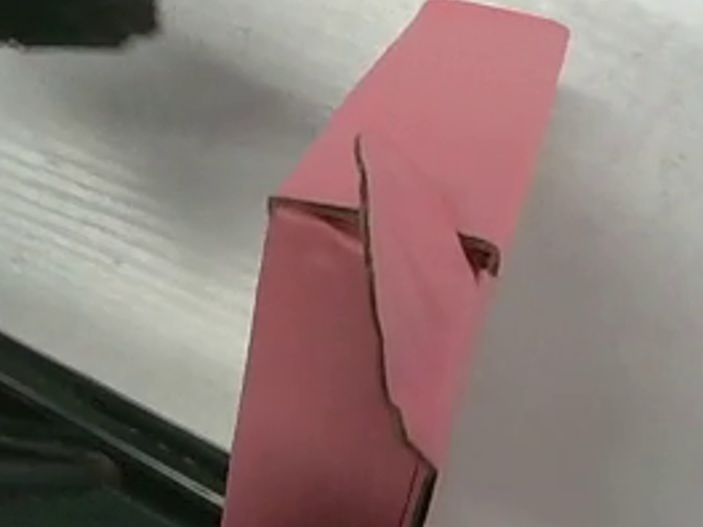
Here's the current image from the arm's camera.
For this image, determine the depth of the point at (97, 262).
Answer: 23.8 centimeters
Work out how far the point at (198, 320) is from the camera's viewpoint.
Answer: 23.5 centimeters
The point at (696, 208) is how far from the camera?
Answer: 21.1 centimeters
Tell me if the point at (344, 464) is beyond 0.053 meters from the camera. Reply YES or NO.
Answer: YES
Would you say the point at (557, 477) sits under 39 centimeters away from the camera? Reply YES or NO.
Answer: YES
